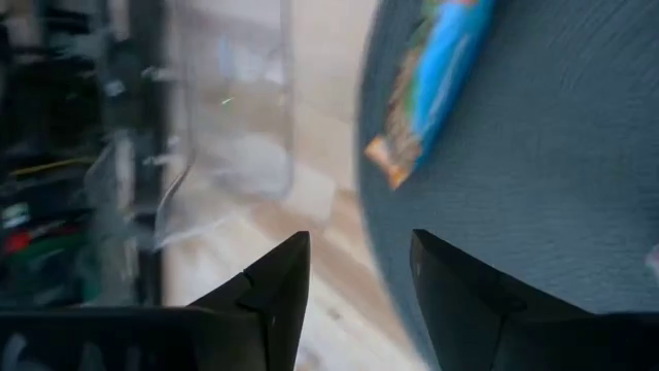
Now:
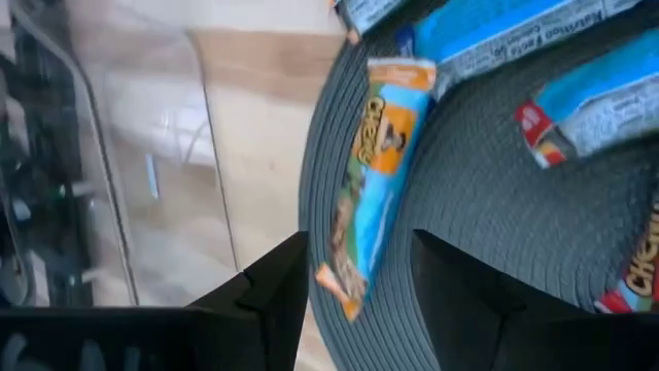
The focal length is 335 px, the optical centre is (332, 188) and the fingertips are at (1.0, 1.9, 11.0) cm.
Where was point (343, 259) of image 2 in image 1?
[397, 119]
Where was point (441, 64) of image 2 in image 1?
out of view
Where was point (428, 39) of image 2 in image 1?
out of view
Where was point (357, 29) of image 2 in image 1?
out of view
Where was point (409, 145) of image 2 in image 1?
out of view
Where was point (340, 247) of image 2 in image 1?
[395, 108]
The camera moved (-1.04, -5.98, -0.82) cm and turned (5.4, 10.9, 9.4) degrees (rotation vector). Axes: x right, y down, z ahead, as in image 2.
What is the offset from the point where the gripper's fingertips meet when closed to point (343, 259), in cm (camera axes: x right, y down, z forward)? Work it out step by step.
In image 1: (397, 119)
Lens distortion: small
Without the rotation = (397, 119) rotated by (-5.4, -10.9, -9.4) degrees = (323, 148)
Parallax in y = 148 − 259 = -111 px
Pixels from centre = 148 − 188 = -40 px
Depth = (focal length × move down − pixels from centre × move ahead) ÷ parallax = (335 × (-5.98) − (-40) × (-0.82)) ÷ (-111) = (-2003.3 − 32.8) ÷ (-111) = -2036.1 ÷ (-111) = 18.3 cm
Right of the camera = (x − centre x) × depth ÷ focal length = (343 − 332) × 18.3 ÷ 335 = 0.6 cm
Down from the camera = (y − centre y) × depth ÷ focal length = (259 − 188) × 18.3 ÷ 335 = 3.9 cm
From the fingertips = (right, down, depth) − fingertips = (0.6, 3.9, 18.3) − (1.0, 1.9, 11.0) = (-0.4, 2.0, 7.3) cm
If I closed now, would that point be between the fingertips? no
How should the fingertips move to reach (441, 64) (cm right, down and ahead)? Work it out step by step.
In image 1: out of view, so can't triangulate
Estimated depth ≈ 13.6 cm
Right of the camera = (x − centre x) × depth ÷ focal length = (441 − 332) × 13.6 ÷ 335 = 4.4 cm
Down from the camera = (y − centre y) × depth ÷ focal length = (64 − 188) × 13.6 ÷ 335 = -5.0 cm
From the fingertips = (right, down, depth) − fingertips = (4.4, -5.0, 13.6) − (1.0, 1.9, 11.0) = (3.4, -6.9, 2.6) cm
If I closed now, would that point be between the fingertips? no
